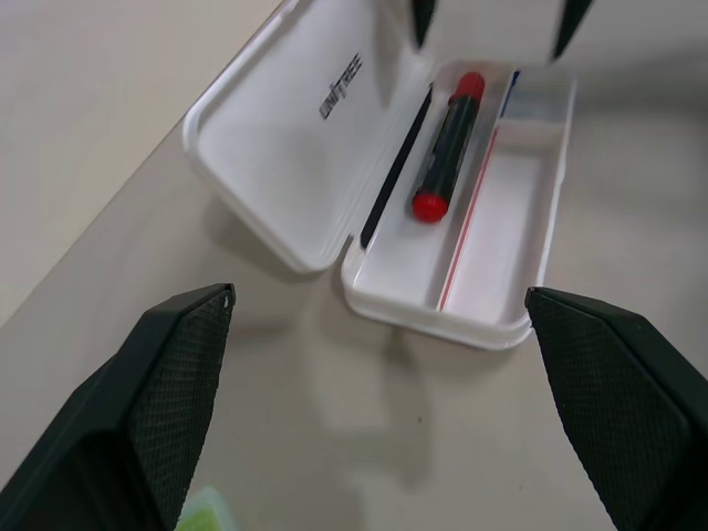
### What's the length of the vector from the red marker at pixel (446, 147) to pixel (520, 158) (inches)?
1.8 inches

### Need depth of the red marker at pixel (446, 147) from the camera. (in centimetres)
25.2 centimetres

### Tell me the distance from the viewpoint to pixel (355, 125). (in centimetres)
23.3 centimetres

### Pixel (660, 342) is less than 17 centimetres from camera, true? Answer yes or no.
Yes

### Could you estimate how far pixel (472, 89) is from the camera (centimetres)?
28.0 centimetres

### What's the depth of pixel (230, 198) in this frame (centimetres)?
16.8 centimetres

